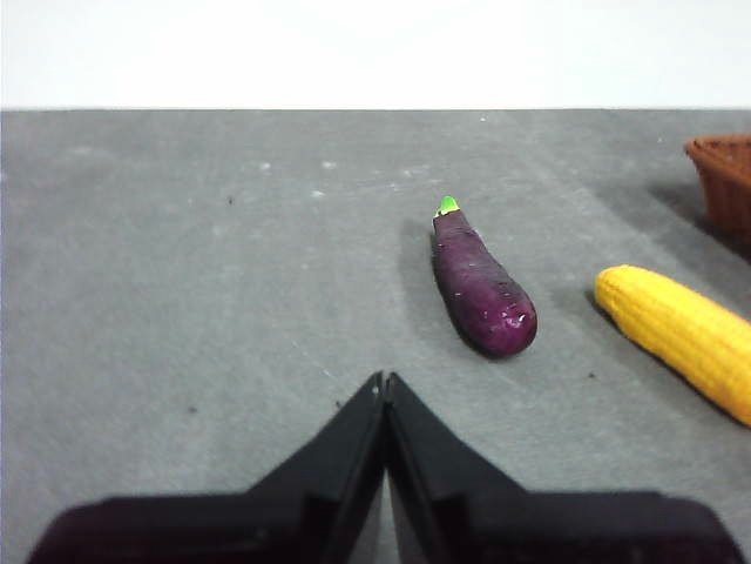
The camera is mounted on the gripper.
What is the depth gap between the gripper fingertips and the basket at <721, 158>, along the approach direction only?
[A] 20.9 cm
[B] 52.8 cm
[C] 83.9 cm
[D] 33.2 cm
D
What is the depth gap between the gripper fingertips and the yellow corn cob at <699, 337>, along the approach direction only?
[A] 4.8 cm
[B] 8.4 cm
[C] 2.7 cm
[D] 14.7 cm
D
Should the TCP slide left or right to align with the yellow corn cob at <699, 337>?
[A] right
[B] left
A
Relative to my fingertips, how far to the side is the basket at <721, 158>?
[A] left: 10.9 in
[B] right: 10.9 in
B
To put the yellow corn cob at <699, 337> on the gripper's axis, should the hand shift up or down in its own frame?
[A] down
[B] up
A
